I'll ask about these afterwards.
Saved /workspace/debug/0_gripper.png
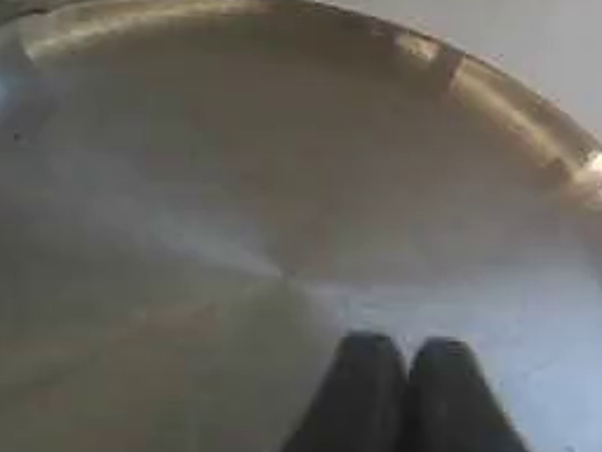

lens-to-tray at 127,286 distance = 0.348 m.
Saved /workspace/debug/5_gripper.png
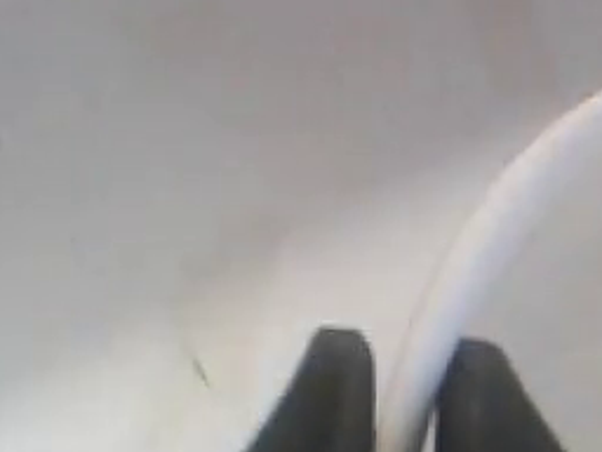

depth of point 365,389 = 0.104 m.
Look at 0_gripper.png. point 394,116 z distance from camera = 0.431 m.
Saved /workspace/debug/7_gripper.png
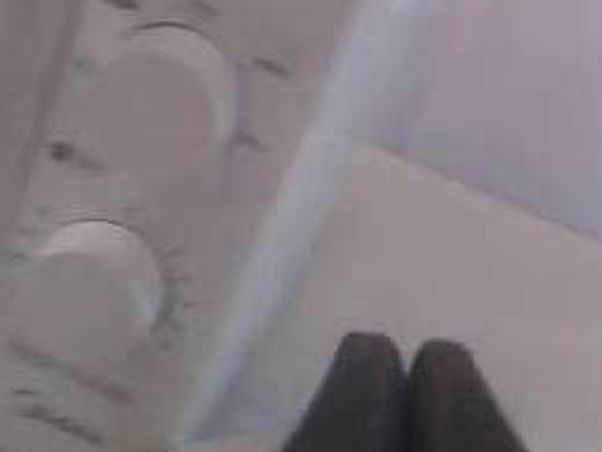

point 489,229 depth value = 0.776 m.
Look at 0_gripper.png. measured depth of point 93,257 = 0.353 m.
